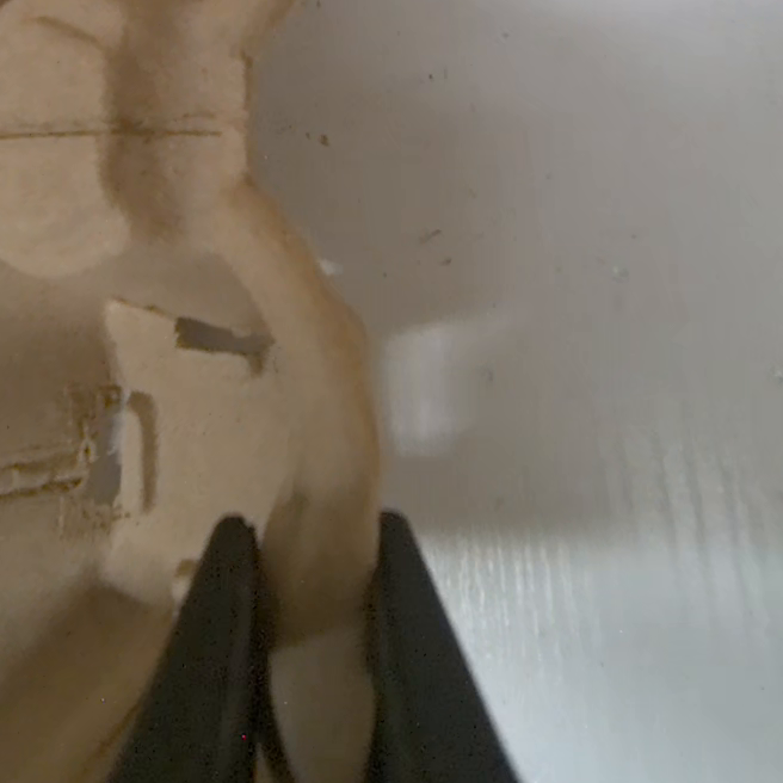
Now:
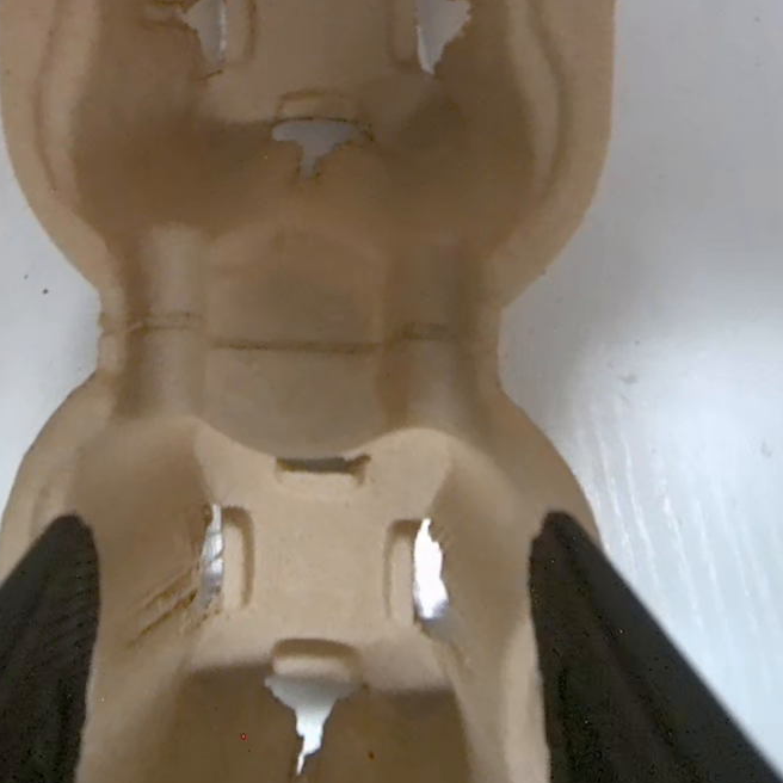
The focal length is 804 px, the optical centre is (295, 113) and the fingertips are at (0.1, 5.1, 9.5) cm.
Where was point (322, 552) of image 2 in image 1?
[218, 447]
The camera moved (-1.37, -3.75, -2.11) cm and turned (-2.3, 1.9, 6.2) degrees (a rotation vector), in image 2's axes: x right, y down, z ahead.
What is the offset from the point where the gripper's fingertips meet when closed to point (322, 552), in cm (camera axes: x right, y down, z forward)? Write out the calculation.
In image 1: (218, 447)
Lens distortion: small
With the camera's turn undone = (218, 447) rotated by (2.3, -1.9, -6.2) degrees = (227, 418)
Shift in y = 418 − 552 = -134 px
Pixels from centre = 418 − 113 = 305 px
Depth = (focal length × move down − pixels from centre × move ahead) ÷ shift = (804 × (-3.75) − 305 × (-2.11)) ÷ (-134) = (-3015 − (-643.55)) ÷ (-134) = -2371.45 ÷ (-134) = 17.7 cm
Right of the camera ≈ 0.6 cm
Down from the camera ≈ 9.0 cm
From the fingertips = (right, down, depth) − fingertips = (0.6, 9.0, 17.7) − (0.1, 5.1, 9.5) = (0.5, 3.9, 8.2) cm
If I closed now, would that point be between the fingertips? no
